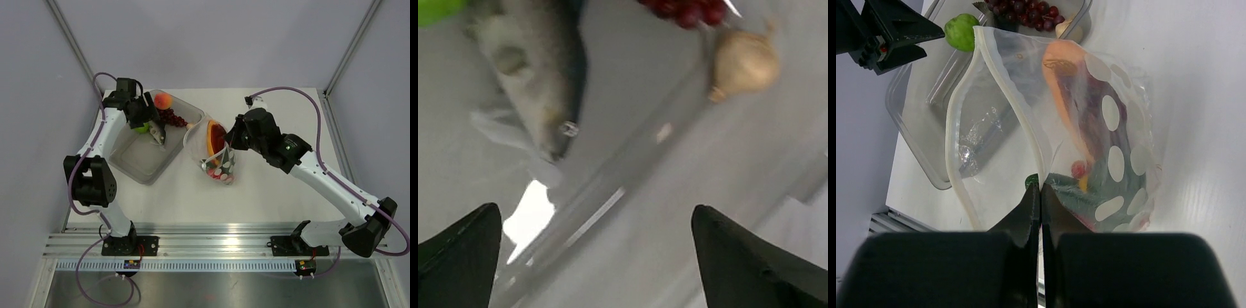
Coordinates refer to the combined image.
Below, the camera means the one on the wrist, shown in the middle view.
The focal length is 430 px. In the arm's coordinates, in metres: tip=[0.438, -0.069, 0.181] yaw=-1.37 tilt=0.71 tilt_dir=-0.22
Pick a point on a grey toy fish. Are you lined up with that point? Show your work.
Grey toy fish: at (526, 35)
Where the gripper would land if lowered straight down: (525, 140)
Gap right in the image ≈ -0.004 m
Gap up in the image ≈ 0.067 m
Image right, in the arm's axes = (cos(yaw), sin(yaw)) = (cos(-1.37), sin(-1.37)) = (0.199, -0.980)
Image up, in the arm's axes = (-sin(yaw), cos(yaw)) = (0.980, 0.199)
Move = gap right * image right + gap up * image up = -0.004 * (0.199, -0.980) + 0.067 * (0.980, 0.199) = (0.065, 0.017) m
New position = tip + move = (0.438, -0.069) + (0.065, 0.017) = (0.503, -0.052) m
Length of the move = sqrt(0.065^2 + 0.017^2) = 0.067 m
Lined up (within 0.02 m)? 0.067 >= 0.02, so no
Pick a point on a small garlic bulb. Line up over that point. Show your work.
Small garlic bulb: at (745, 63)
Where the gripper would land if lowered straight down: (525, 140)
Gap right in the image ≈ 0.146 m
Gap up in the image ≈ 0.053 m
Image right, in the arm's axes = (cos(yaw), sin(yaw)) = (cos(-1.37), sin(-1.37)) = (0.199, -0.980)
Image up, in the arm's axes = (-sin(yaw), cos(yaw)) = (0.980, 0.199)
Move = gap right * image right + gap up * image up = 0.146 * (0.199, -0.980) + 0.053 * (0.980, 0.199) = (0.081, -0.133) m
New position = tip + move = (0.438, -0.069) + (0.081, -0.133) = (0.519, -0.202) m
Length of the move = sqrt(0.081^2 + (-0.133)^2) = 0.156 m
Lined up already (within 0.02 m)? 0.156 >= 0.02, so no
